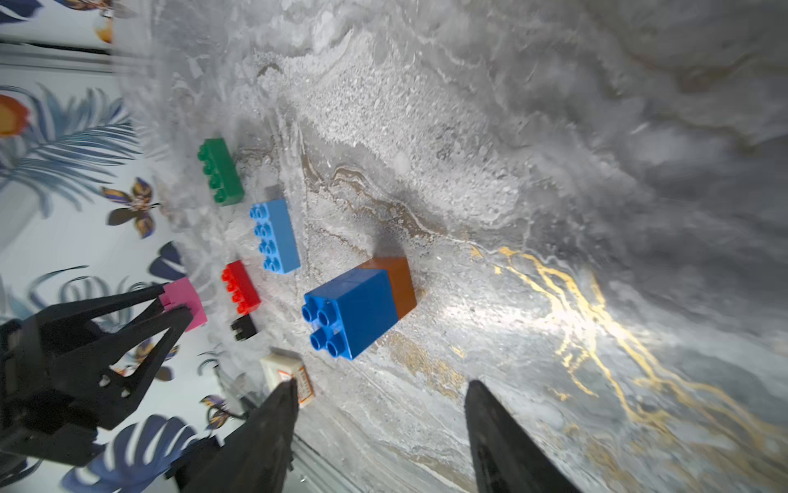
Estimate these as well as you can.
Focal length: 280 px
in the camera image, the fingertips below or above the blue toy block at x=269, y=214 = Below
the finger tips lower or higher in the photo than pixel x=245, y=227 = Lower
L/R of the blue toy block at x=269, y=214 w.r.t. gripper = Left
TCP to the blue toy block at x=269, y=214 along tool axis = 0.162 m
